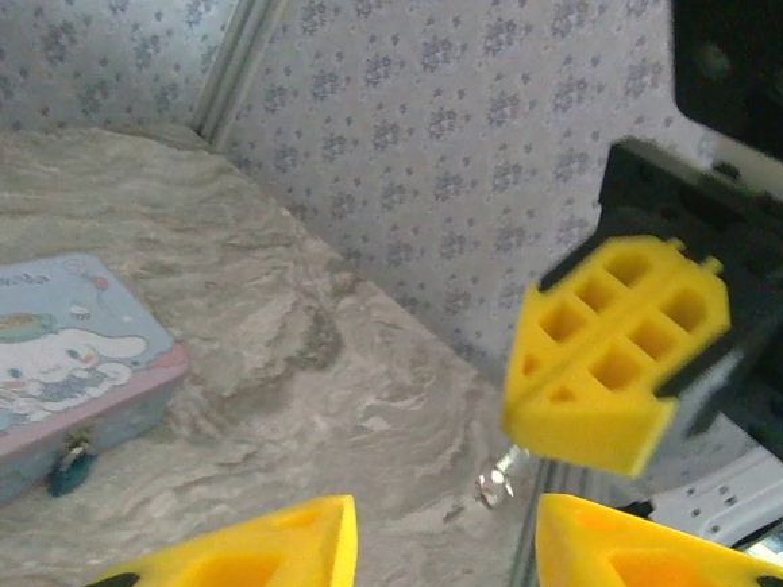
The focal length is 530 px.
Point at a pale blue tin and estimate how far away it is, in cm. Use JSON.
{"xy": [68, 351], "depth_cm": 34.2}
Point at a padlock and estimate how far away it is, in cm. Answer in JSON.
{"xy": [68, 468], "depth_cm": 33.9}
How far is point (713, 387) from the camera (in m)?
0.130
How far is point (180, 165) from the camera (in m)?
0.699
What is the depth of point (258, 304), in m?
0.598
